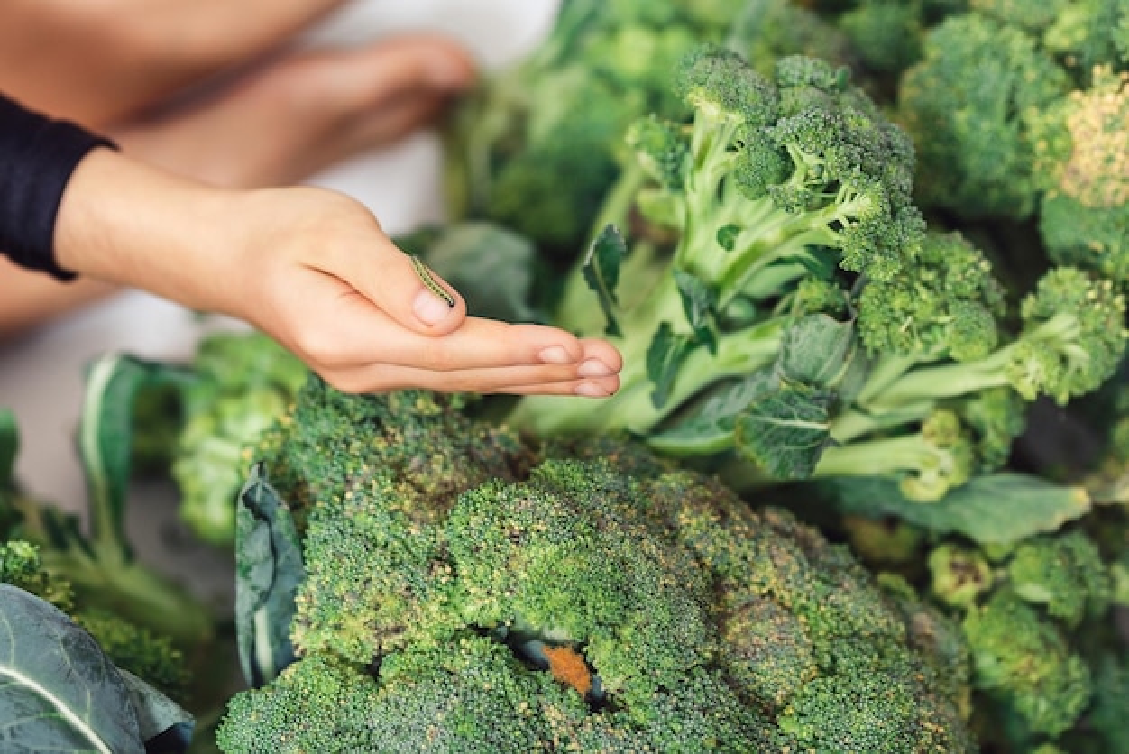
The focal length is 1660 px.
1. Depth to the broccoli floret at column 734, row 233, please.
58.3 centimeters
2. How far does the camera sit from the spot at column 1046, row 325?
59.5 centimeters
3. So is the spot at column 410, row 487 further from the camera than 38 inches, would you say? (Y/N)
N
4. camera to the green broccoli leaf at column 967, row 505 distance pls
63.2 centimeters
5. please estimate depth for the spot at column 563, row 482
57.2 centimeters
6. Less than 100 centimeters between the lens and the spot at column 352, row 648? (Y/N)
Y
